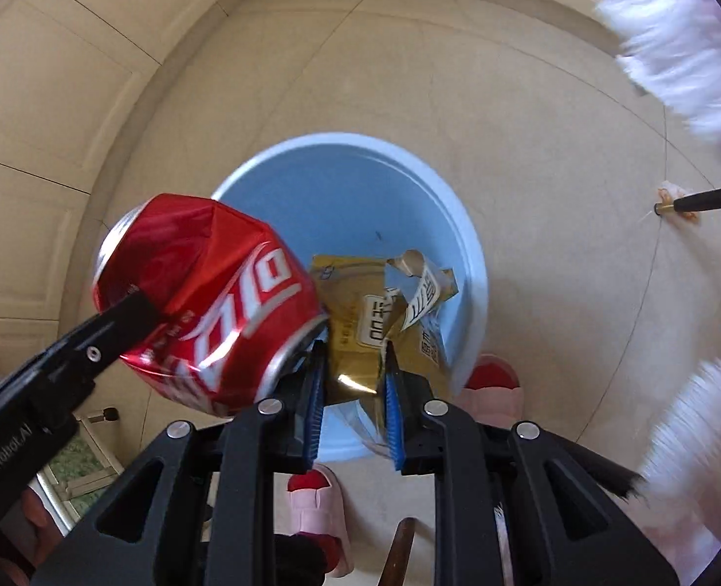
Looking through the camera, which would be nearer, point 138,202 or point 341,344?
point 341,344

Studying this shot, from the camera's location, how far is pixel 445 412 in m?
0.077

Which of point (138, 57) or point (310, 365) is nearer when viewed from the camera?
point (310, 365)

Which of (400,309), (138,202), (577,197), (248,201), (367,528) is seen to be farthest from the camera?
(138,202)

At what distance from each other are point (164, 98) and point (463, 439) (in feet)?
3.417

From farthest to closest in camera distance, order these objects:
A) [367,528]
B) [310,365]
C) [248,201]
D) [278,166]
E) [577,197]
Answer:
1. [367,528]
2. [577,197]
3. [248,201]
4. [278,166]
5. [310,365]

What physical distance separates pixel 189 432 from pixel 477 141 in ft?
1.707

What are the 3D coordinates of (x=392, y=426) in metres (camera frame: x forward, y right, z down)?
(0.082, 0.010, 0.039)

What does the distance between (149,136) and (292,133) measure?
521 mm

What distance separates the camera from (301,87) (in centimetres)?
51.4

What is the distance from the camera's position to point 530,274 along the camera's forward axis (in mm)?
404

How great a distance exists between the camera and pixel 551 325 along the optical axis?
1.288 feet

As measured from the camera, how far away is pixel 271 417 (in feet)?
0.245

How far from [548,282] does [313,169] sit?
14.88 inches

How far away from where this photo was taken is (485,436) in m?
0.071

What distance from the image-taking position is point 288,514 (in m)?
0.471

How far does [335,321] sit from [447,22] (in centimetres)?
70.3

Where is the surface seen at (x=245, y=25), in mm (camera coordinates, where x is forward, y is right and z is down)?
(580, -335, -781)

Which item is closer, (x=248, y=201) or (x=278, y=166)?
(x=278, y=166)

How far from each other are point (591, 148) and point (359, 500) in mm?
750

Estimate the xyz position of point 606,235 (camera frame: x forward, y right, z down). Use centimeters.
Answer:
(37.1, 40.7, -8.7)

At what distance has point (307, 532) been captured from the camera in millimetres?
412

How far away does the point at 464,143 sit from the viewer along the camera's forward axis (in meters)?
0.434
